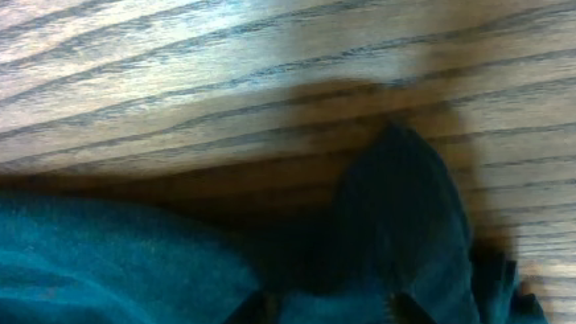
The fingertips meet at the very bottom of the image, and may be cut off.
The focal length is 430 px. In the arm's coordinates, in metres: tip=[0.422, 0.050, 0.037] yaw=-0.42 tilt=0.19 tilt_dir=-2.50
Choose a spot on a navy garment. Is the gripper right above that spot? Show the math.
Navy garment: at (74, 290)
Spot straight below the gripper: (337, 225)
Gap right in the image ≈ -0.089 m
Gap up in the image ≈ -0.038 m
Image right, in the arm's axes = (cos(yaw), sin(yaw)) = (cos(-0.42), sin(-0.42)) = (0.913, -0.408)
Image up, in the arm's axes = (-sin(yaw), cos(yaw)) = (0.408, 0.913)
Move = gap right × image right + gap up × image up = -0.089 × (0.913, -0.408) + (-0.038) × (0.408, 0.913) = (-0.097, 0.002) m
New position = tip + move = (0.422, 0.050) + (-0.097, 0.002) = (0.325, 0.052) m
Distance to move = √((-0.097)² + 0.002²) = 0.097 m
Lined up (within 0.02 m)? 0.097 ≥ 0.02, so no
